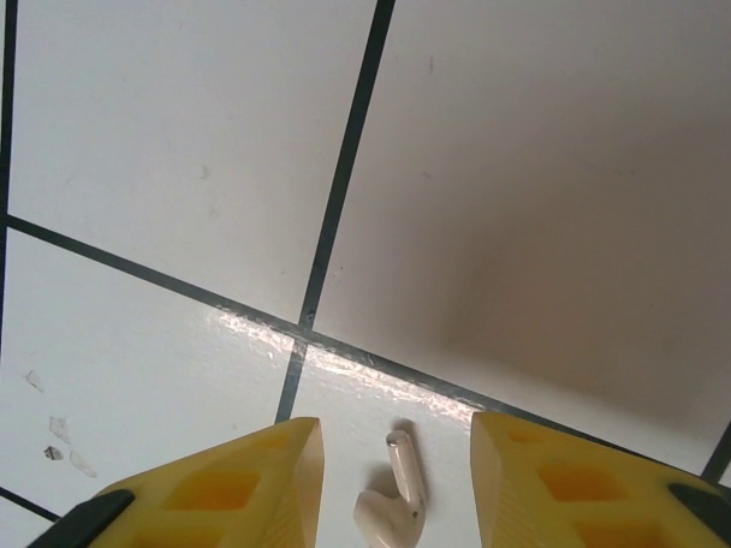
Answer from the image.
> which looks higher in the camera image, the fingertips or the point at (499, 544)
the fingertips
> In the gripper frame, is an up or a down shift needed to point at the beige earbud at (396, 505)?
down
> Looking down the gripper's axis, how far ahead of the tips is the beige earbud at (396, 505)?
0.014 metres
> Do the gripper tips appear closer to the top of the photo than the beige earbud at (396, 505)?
yes
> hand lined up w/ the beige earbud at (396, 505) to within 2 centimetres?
no
